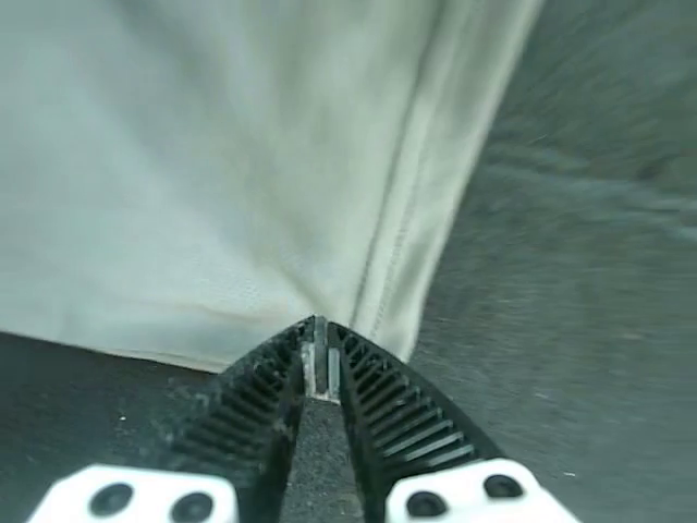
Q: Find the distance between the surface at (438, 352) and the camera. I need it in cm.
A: around 17.4 cm
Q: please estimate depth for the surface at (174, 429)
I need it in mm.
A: around 89 mm
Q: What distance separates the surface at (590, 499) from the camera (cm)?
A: around 20.0 cm
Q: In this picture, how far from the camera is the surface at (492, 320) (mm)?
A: around 169 mm
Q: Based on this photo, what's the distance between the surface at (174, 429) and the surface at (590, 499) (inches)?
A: around 7.2 in
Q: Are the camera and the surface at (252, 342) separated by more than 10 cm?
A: yep
